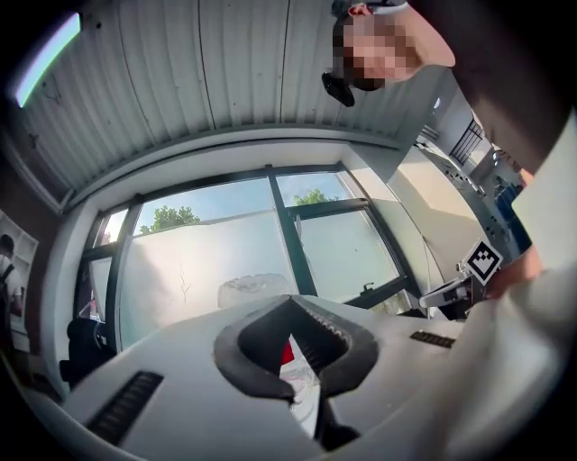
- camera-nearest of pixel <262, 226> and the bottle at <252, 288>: bottle at <252, 288>
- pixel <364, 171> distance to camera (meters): 1.245
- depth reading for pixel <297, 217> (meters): 1.053
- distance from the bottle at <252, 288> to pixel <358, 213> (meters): 1.218
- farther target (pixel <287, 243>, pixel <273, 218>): pixel <273, 218>
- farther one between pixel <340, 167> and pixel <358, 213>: pixel <340, 167>
